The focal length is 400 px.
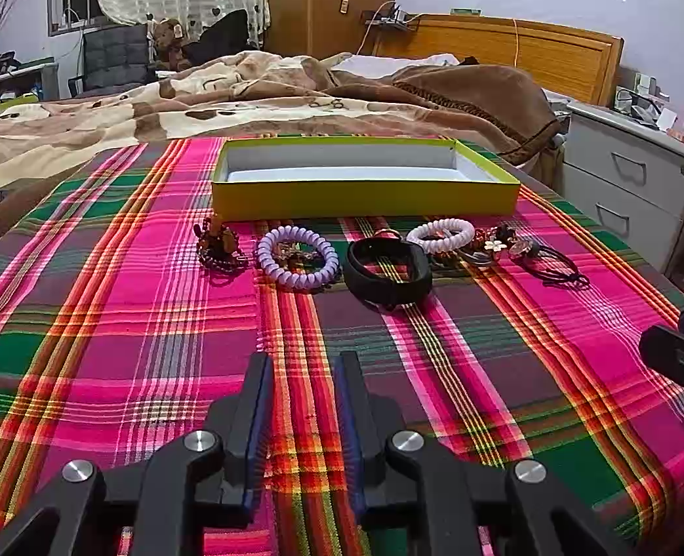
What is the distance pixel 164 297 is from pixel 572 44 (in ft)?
5.12

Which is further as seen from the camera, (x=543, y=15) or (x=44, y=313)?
(x=543, y=15)

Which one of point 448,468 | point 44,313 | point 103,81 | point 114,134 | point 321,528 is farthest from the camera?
point 103,81

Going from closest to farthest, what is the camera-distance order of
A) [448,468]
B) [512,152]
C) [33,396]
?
[448,468], [33,396], [512,152]

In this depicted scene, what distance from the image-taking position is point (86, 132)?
0.78 meters

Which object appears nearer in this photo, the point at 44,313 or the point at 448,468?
the point at 448,468

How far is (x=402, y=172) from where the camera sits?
17.79 inches

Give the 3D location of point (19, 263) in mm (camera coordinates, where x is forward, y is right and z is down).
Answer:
(245, -255, -9)

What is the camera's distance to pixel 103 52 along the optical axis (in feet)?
6.38

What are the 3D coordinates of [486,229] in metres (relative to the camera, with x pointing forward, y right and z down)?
(0.341, 0.129, -0.042)

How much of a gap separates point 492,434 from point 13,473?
8.23 inches

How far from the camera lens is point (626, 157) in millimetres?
786

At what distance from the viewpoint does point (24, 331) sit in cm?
18.5

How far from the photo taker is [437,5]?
1.71m

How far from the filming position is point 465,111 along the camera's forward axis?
1.02 m

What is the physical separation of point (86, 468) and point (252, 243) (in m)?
0.24

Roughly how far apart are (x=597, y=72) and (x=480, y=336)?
4.535 feet

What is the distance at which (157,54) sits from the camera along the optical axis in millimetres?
2138

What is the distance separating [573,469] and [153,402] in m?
0.19

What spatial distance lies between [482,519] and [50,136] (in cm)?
107.8

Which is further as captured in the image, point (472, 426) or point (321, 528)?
point (472, 426)

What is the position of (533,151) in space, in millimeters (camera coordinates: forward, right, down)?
(900, 489, -311)

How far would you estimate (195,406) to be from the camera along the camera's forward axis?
0.542 feet
